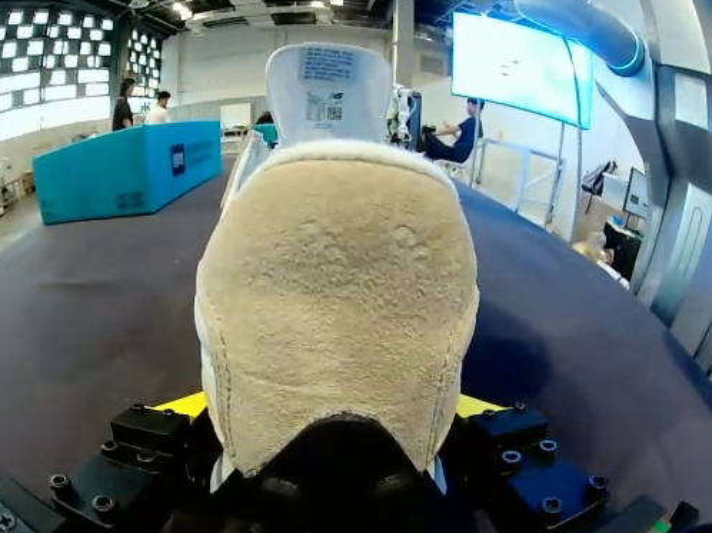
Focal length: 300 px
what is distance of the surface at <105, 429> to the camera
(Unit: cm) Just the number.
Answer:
9.2
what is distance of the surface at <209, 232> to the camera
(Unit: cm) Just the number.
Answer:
32.5
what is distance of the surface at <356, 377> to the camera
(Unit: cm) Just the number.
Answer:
6.1
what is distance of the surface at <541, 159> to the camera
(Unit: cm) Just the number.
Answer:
285.9
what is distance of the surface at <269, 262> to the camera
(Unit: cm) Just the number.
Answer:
5.9
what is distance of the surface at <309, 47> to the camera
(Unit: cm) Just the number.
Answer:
13.6
